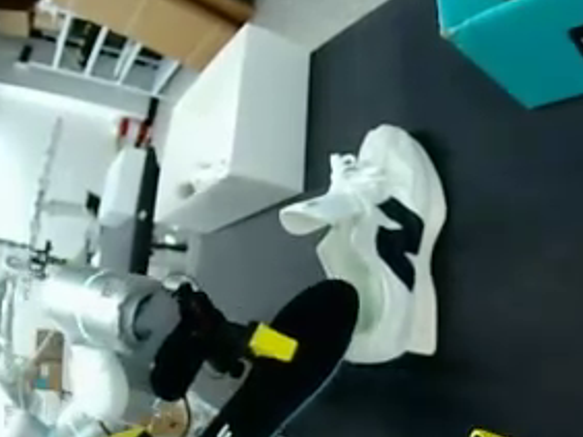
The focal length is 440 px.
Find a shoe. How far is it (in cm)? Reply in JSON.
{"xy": [381, 208], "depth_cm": 47.4}
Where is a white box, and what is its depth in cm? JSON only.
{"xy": [234, 141], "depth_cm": 64.6}
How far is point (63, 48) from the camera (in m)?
3.931
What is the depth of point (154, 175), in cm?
181.9
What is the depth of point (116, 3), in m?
2.805
